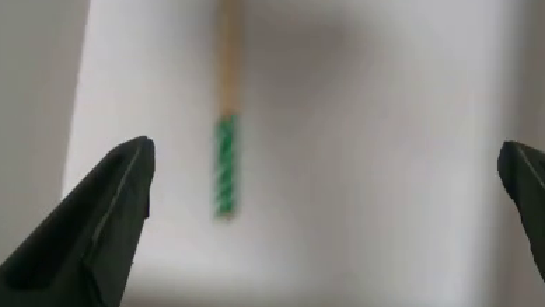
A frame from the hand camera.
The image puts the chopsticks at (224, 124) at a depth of 0.35 m.
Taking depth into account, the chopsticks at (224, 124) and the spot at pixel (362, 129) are 0.10 m apart.
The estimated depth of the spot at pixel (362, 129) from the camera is 0.34 m.
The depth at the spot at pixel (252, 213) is 0.35 m.
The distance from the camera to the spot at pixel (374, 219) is 0.34 m.
